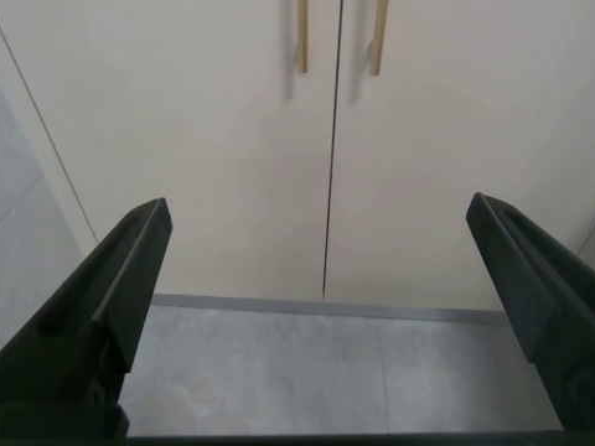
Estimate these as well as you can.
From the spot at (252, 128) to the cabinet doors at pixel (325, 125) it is 9.1cm.
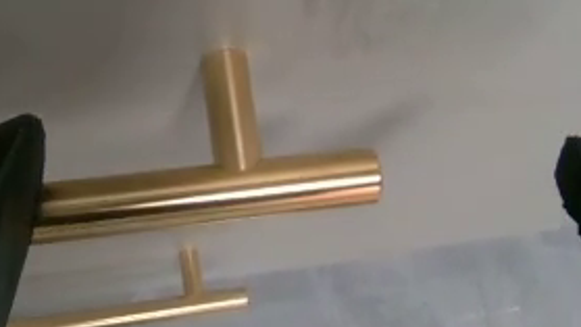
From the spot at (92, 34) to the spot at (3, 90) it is 3.3cm.
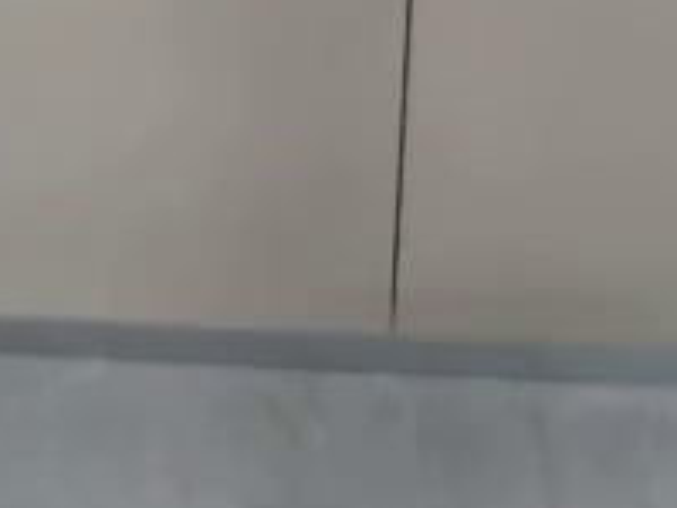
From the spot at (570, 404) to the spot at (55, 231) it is 40.9cm.
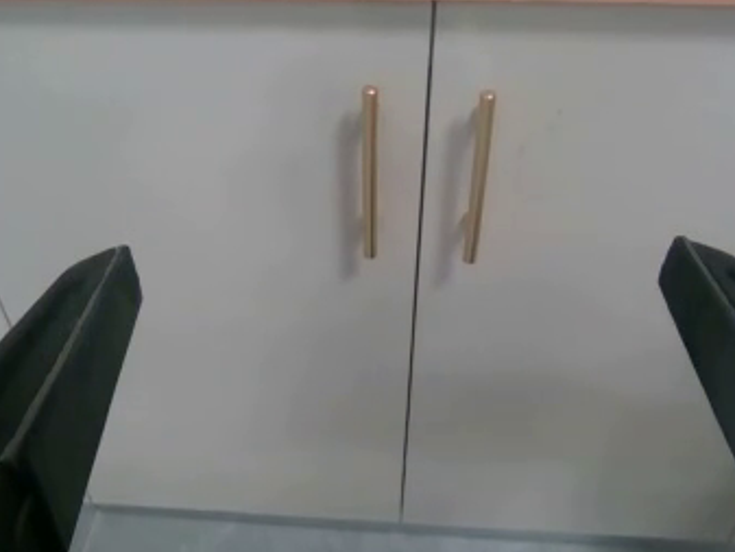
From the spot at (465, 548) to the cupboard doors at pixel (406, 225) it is 55.9cm.
